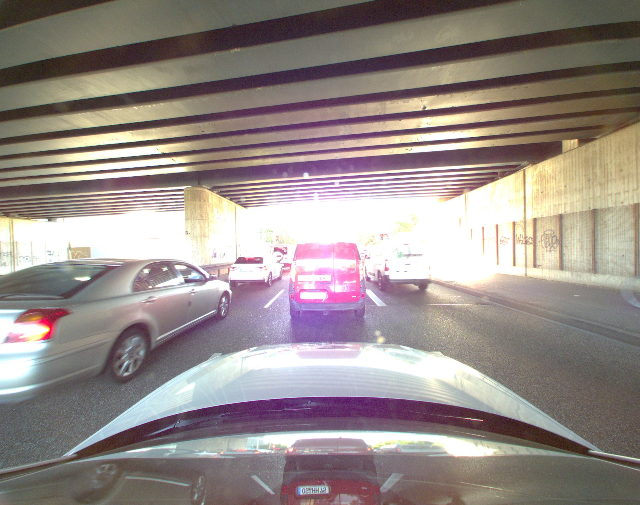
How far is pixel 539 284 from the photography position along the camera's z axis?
8.24 m

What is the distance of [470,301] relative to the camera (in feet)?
22.7

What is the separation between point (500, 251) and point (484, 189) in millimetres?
3473

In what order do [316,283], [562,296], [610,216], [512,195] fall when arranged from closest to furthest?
[316,283] < [562,296] < [610,216] < [512,195]

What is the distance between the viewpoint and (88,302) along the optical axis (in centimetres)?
248

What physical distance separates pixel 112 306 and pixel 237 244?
14.9m

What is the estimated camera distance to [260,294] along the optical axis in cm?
857

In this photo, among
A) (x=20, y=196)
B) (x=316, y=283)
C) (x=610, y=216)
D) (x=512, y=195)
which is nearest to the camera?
(x=316, y=283)

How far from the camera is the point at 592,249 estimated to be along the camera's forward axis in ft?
24.9

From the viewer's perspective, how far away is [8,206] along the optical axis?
17815 millimetres

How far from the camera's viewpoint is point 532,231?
9850mm

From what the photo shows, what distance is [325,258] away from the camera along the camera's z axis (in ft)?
17.1

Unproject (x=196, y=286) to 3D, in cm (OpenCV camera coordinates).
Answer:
(-255, 69, 476)

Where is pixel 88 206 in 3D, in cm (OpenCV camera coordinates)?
(-1755, -326, 1781)

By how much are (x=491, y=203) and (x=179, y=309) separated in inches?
556

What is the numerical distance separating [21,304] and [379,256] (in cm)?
862

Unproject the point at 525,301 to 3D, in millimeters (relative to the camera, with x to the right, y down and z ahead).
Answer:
(5121, 1276, 6098)

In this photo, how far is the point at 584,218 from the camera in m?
7.87

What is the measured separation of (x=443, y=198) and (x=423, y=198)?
74.4 inches

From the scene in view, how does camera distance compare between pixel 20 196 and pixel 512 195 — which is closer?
pixel 512 195

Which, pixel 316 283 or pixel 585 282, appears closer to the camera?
pixel 316 283

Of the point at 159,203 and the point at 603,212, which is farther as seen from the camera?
the point at 159,203

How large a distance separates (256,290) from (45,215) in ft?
85.1
